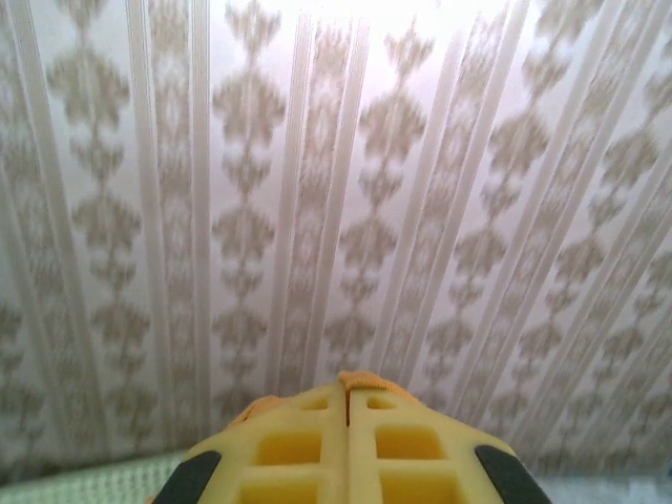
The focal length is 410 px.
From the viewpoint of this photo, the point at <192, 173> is 41.6 centimetres away.
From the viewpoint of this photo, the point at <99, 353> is 50.9 centimetres away.
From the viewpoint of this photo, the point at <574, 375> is 63.6 centimetres away.
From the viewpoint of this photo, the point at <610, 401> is 67.7 centimetres away.
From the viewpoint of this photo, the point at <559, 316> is 57.1 centimetres away.
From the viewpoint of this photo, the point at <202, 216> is 43.9 centimetres away.
